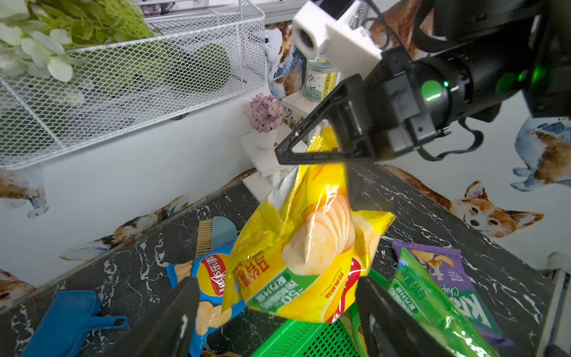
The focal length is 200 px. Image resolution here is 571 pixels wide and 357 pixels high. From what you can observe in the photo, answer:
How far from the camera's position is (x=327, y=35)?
0.18 m

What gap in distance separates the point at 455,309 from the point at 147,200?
0.64 metres

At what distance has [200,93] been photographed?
1.050 ft

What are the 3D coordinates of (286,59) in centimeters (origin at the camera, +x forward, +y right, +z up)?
(55.0, 1.9, 29.7)

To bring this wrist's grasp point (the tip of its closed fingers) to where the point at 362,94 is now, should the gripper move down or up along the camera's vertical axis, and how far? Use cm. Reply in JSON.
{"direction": "up", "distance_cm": 11.5}

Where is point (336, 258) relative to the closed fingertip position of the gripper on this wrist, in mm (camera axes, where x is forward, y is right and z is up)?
(99, 56, -26)

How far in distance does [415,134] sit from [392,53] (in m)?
0.07

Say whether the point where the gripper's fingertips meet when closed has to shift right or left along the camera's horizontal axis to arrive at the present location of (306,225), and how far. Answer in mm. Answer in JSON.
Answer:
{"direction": "right", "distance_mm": 25}

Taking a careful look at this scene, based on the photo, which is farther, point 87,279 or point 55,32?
point 87,279

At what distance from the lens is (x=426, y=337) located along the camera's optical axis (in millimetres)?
61

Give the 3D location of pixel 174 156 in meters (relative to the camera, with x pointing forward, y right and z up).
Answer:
(0.499, -0.261, 0.041)

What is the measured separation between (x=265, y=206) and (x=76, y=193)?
44.1 centimetres

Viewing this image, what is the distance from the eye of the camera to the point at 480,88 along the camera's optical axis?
16.3 centimetres

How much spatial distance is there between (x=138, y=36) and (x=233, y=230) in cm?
42.9

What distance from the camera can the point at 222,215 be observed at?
22.77 inches

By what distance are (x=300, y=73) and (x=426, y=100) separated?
1.690ft

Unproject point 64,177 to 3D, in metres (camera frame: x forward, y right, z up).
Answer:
(0.378, -0.408, -0.006)

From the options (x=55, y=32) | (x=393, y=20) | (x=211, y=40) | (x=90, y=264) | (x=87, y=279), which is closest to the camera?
(x=55, y=32)

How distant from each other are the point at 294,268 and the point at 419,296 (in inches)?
9.00

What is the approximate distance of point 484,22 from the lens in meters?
0.16

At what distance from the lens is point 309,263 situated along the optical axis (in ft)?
0.59

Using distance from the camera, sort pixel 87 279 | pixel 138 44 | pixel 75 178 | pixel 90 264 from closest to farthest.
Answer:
pixel 138 44 < pixel 75 178 < pixel 87 279 < pixel 90 264

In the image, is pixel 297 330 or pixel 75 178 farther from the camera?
pixel 75 178

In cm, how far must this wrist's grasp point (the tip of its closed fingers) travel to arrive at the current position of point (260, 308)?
12.7

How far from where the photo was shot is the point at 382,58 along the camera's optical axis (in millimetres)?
161

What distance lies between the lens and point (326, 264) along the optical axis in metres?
0.19

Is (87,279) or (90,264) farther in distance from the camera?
(90,264)
